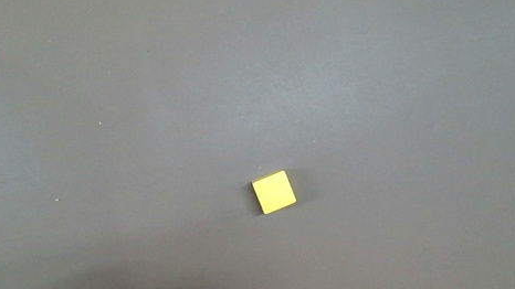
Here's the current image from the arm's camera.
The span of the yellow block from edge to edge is 5.2 cm.
